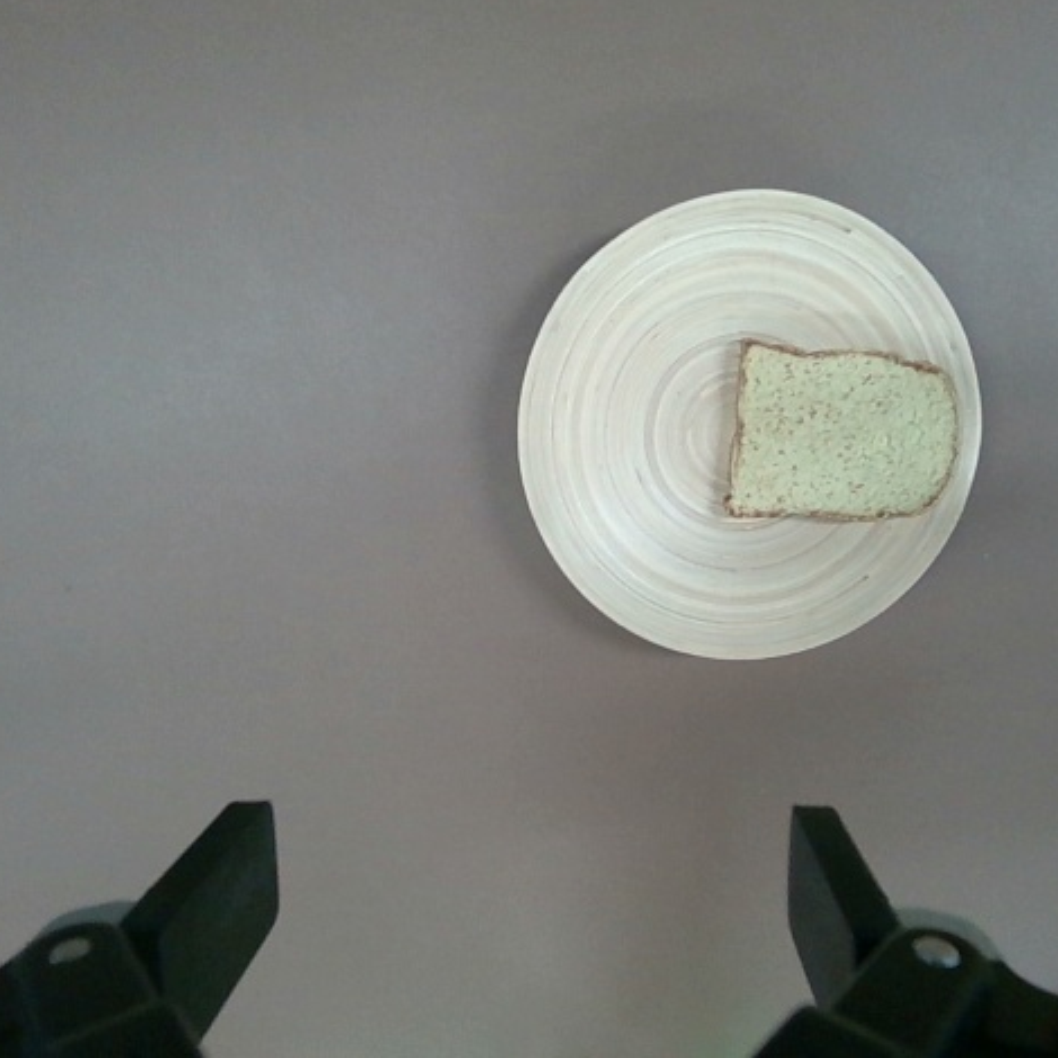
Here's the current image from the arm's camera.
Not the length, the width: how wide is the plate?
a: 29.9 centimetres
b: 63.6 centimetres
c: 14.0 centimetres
a

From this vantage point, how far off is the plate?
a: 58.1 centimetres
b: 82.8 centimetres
a

